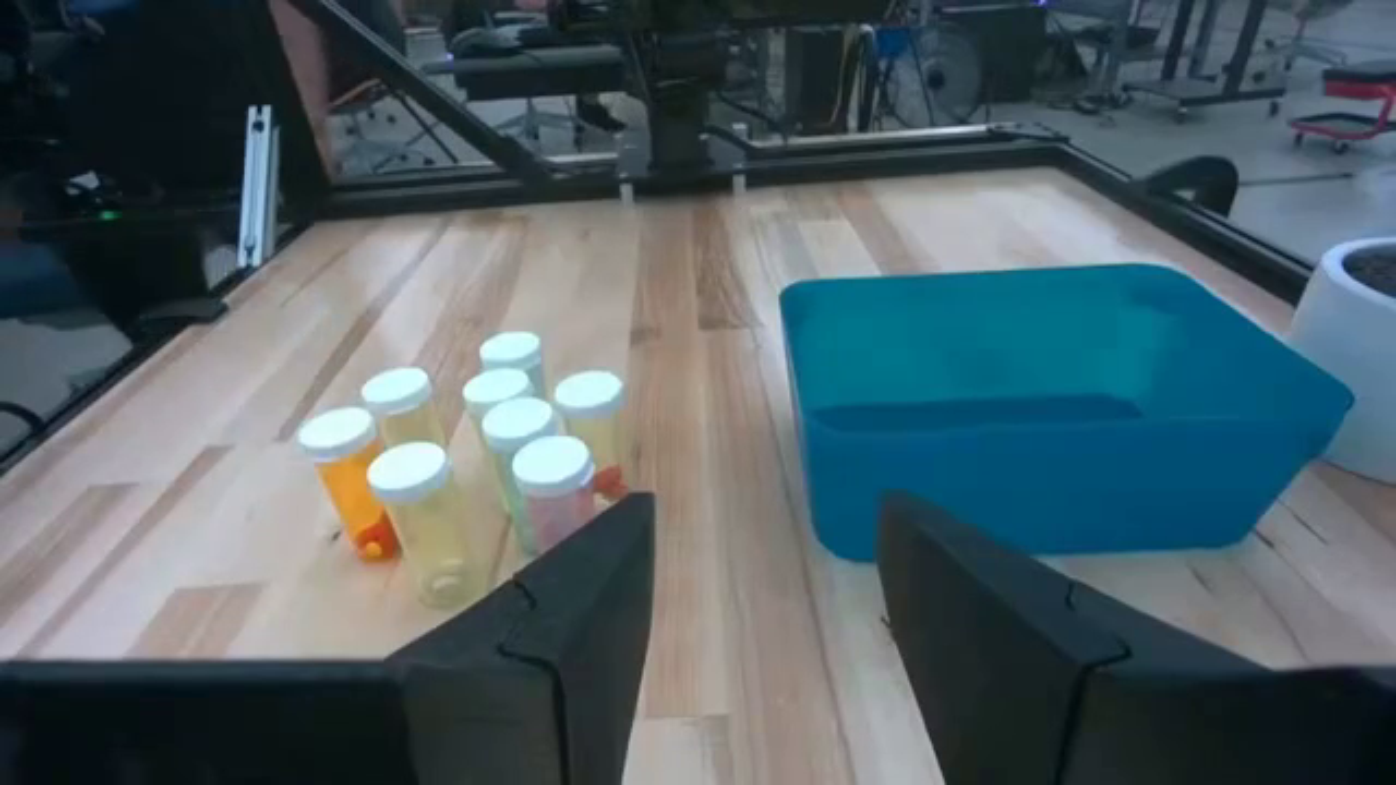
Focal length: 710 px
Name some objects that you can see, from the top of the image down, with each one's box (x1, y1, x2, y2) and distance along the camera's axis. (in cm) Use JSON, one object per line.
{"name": "teal plastic bin", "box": [781, 264, 1352, 560], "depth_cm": 35.1}
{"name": "clear jar with white lid", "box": [480, 331, 547, 395], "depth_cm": 31.1}
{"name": "clear jar with white lid", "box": [360, 366, 447, 447], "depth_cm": 28.4}
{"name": "clear jar with white lid", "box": [462, 369, 539, 445], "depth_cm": 28.4}
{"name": "clear jar with white lid", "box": [554, 371, 626, 502], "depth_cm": 27.1}
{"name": "clear jar with white lid", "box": [482, 397, 558, 554], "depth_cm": 26.2}
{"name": "clear jar with white lid", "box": [297, 408, 397, 560], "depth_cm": 26.0}
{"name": "clear jar with white lid", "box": [513, 436, 595, 552], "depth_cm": 23.7}
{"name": "clear jar with white lid", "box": [369, 443, 486, 608], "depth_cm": 23.7}

